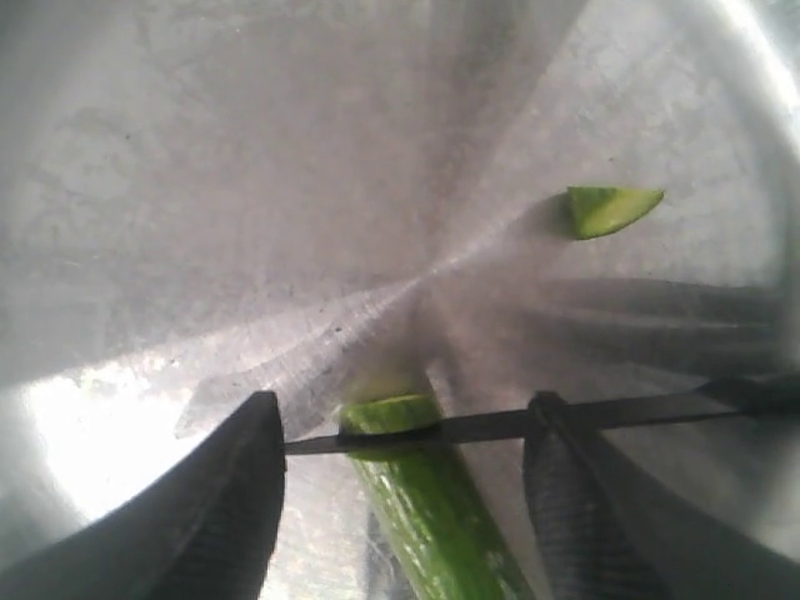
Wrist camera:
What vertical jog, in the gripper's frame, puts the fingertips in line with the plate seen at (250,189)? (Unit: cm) Up 3.5 cm
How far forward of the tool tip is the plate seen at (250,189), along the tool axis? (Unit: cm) 6.0 cm
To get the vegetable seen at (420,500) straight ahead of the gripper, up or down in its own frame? Down
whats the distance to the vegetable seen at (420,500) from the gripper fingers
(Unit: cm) 3.3 cm
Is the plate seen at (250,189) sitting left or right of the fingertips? Left
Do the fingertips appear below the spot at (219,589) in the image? No
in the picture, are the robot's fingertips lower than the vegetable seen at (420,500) No
